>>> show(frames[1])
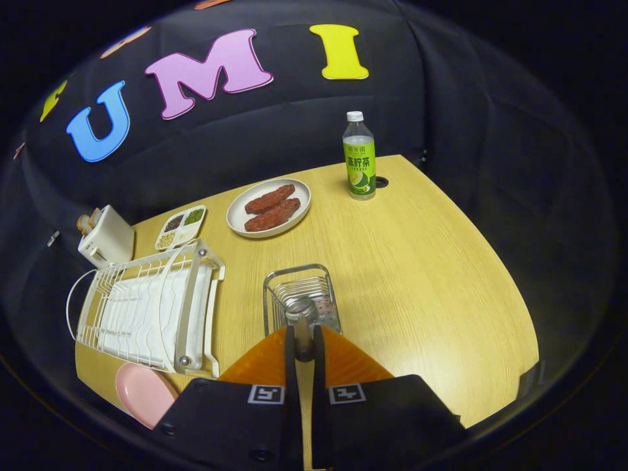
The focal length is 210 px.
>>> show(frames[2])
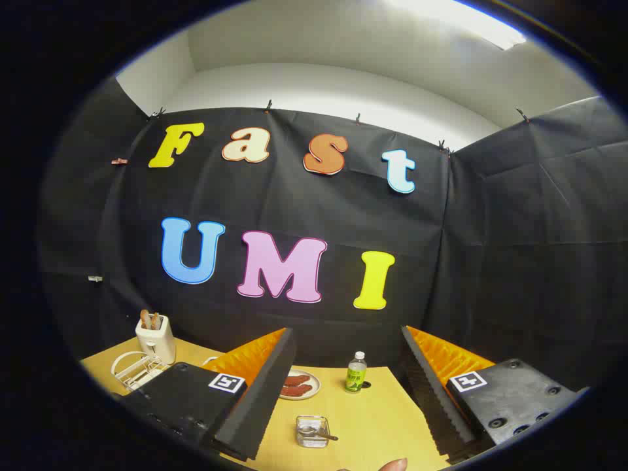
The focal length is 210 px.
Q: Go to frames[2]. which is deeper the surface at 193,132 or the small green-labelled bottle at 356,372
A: The surface at 193,132
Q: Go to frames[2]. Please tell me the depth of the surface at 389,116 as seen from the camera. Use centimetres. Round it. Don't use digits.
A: One hundred twelve centimetres
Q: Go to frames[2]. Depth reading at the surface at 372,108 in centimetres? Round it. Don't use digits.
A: One hundred twelve centimetres
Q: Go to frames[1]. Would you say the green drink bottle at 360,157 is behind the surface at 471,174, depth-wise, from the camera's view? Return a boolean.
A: False
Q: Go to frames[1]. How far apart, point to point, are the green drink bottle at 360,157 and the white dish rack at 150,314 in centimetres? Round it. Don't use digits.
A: Fifty-three centimetres
